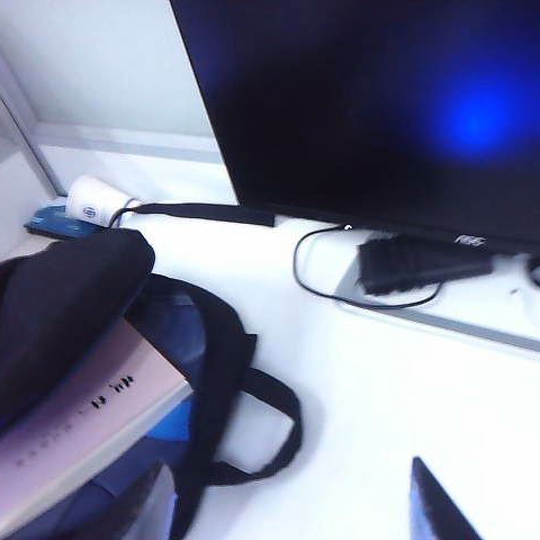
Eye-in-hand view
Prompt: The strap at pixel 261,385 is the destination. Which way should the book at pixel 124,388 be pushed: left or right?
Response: right

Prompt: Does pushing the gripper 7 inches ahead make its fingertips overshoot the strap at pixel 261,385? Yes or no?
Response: No

